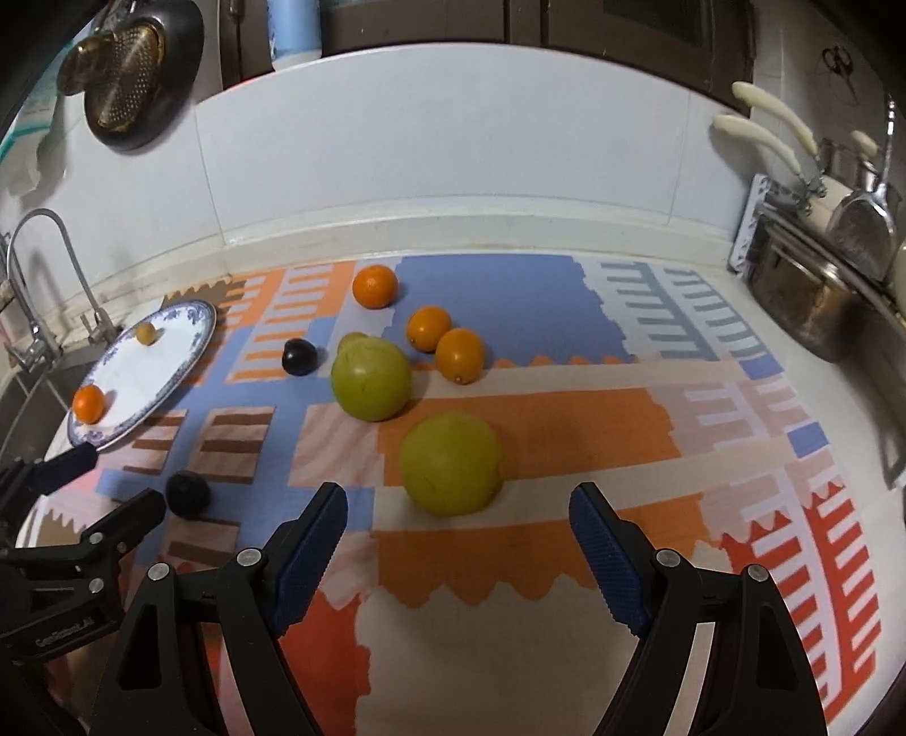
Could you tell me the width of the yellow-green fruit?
1.8 inches
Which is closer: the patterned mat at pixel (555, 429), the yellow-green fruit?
the yellow-green fruit
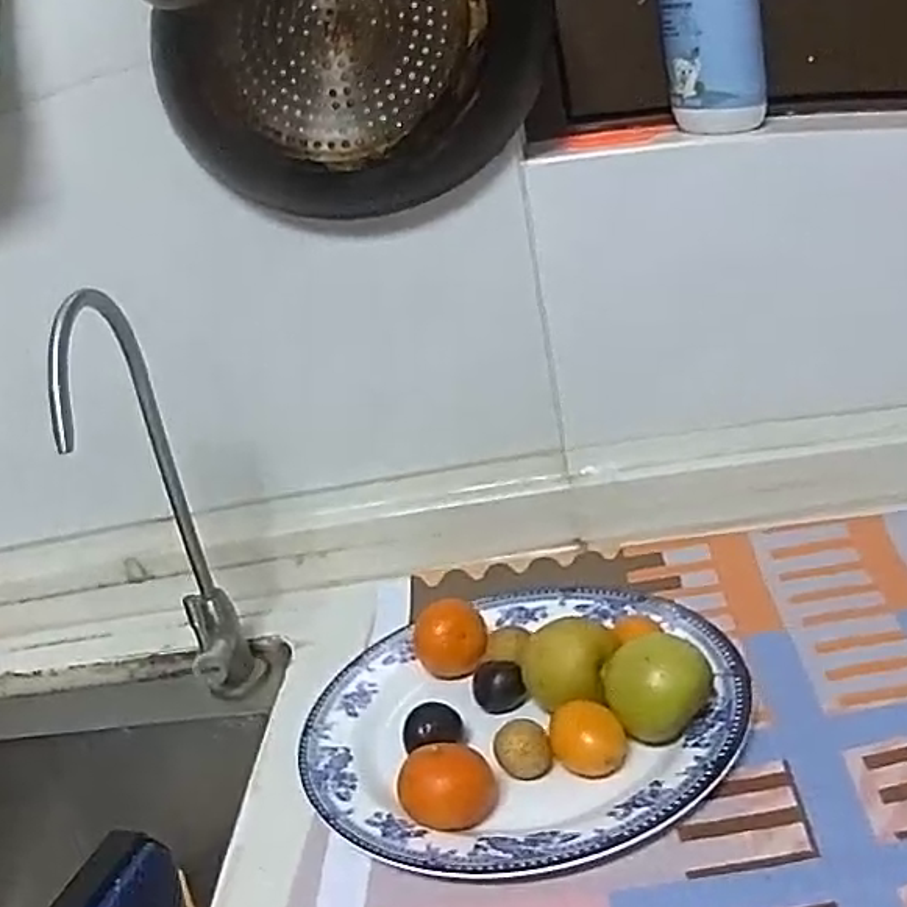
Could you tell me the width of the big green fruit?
1.9 inches
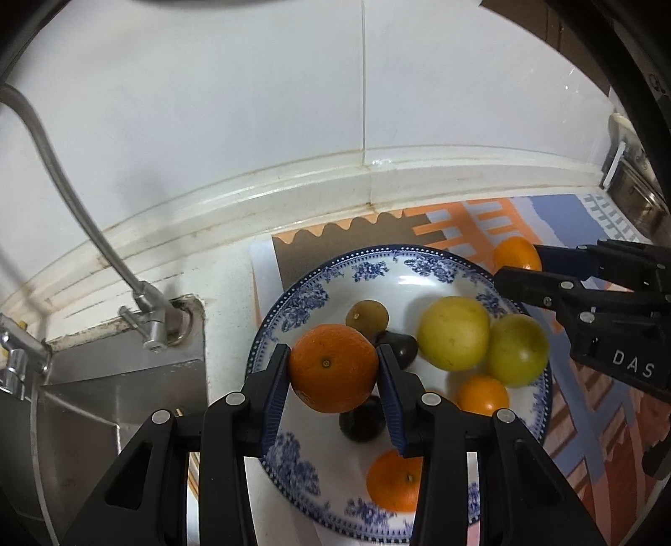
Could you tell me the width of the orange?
1.4 inches
